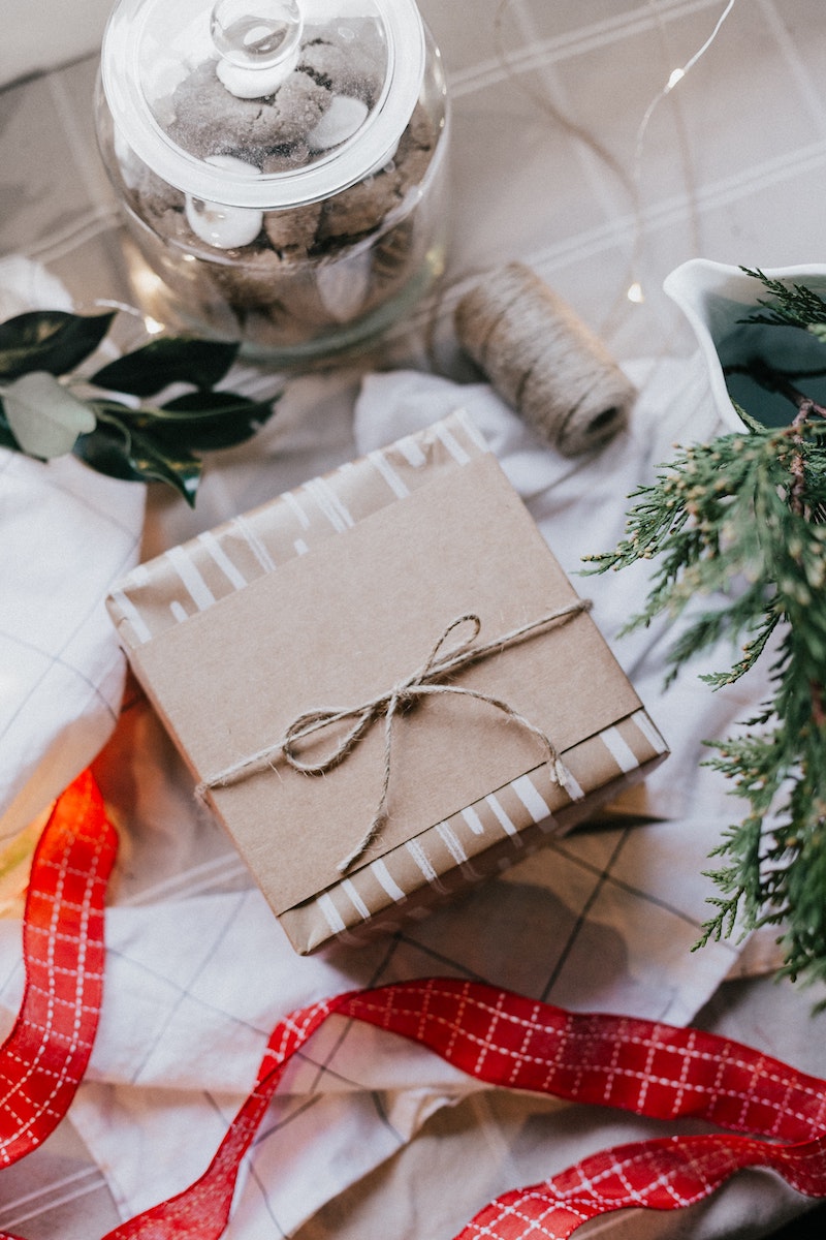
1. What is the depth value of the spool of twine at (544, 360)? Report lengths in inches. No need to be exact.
Approx. 27 inches
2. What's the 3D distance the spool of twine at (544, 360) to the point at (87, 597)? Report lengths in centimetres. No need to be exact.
Approx. 22 centimetres
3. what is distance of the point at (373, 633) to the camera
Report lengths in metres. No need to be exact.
Approx. 0.61 metres
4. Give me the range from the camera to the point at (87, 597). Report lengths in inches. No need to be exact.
Approx. 26 inches
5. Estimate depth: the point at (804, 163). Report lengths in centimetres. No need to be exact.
Approx. 73 centimetres
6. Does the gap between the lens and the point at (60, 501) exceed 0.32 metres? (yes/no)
Yes
